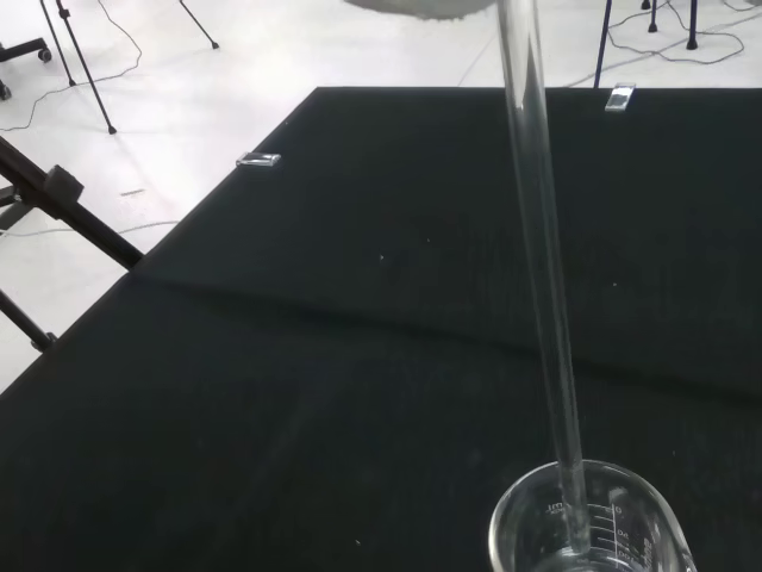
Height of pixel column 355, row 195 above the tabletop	0.0in.
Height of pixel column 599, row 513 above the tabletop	2.7in.
